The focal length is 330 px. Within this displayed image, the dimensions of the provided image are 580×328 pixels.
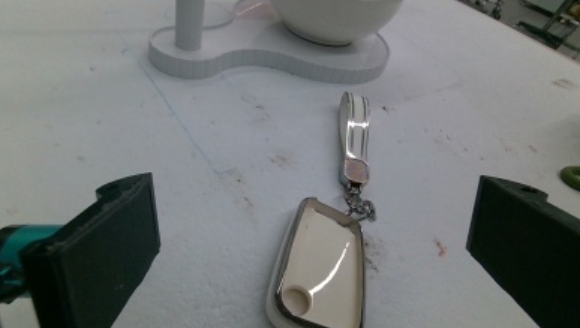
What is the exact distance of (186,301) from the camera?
13.5 cm

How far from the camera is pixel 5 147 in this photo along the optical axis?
16.5cm

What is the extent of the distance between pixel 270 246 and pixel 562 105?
1.438ft

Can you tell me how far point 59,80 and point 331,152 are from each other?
7.45 inches

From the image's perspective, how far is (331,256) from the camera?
0.155 metres

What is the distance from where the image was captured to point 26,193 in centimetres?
15.0

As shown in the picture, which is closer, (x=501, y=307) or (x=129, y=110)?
(x=501, y=307)

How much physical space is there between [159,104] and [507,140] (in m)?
0.304

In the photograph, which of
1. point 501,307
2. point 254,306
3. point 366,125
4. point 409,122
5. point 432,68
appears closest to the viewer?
point 254,306

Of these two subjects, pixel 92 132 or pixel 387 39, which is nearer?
pixel 92 132

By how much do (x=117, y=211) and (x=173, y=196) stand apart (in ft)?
0.339

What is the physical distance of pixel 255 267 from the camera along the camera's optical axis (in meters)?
0.154

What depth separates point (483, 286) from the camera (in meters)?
0.180

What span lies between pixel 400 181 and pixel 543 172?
151mm

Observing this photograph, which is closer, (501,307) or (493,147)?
(501,307)

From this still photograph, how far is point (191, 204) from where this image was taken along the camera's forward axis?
0.557 feet

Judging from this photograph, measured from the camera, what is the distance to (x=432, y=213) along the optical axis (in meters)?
0.211

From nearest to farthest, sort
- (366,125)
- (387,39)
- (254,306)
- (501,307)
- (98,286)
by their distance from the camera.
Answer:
(98,286) → (254,306) → (501,307) → (366,125) → (387,39)

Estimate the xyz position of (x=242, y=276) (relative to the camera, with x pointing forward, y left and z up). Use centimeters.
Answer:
(14.9, 2.2, -5.2)

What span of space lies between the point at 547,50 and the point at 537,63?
11.0 centimetres

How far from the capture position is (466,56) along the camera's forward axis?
0.449 metres

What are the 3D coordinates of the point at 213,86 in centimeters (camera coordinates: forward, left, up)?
(25.0, 5.9, 6.0)

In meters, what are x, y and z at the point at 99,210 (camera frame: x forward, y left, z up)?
(0.068, 0.040, -0.010)
